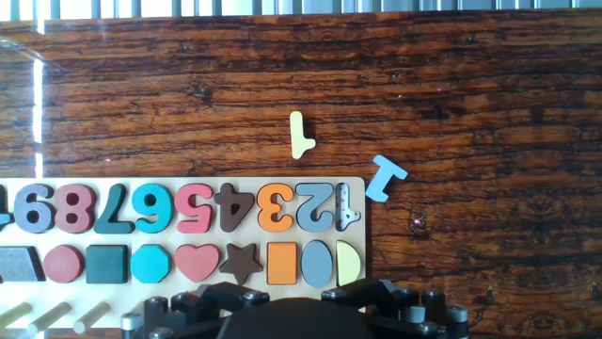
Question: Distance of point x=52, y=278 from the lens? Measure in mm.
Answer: It's about 400mm away.

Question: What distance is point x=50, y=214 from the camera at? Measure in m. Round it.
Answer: Roughly 0.40m from the viewpoint.

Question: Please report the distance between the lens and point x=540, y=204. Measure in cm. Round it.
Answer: Looks like 42cm.

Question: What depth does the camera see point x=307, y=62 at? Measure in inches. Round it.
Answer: Estimated at 16in.

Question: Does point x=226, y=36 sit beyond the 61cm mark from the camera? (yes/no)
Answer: No

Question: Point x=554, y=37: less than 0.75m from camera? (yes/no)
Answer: Yes

